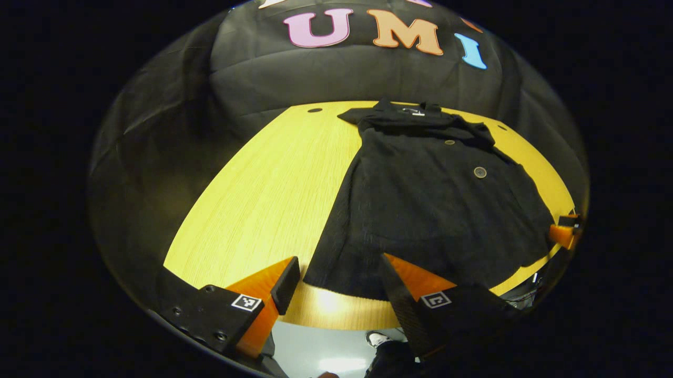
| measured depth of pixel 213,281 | 4.6 inches |
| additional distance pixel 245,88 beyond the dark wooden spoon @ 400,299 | not in this picture |
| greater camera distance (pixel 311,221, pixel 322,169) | pixel 322,169 |
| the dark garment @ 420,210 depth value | 6.4 inches |
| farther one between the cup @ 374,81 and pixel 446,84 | not in frame |
